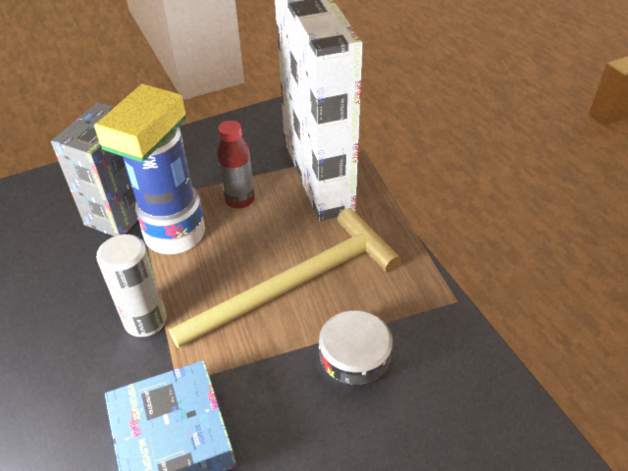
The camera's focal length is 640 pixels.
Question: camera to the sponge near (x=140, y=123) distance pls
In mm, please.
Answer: 722

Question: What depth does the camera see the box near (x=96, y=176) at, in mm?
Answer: 814

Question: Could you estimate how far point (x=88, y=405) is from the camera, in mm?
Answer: 721

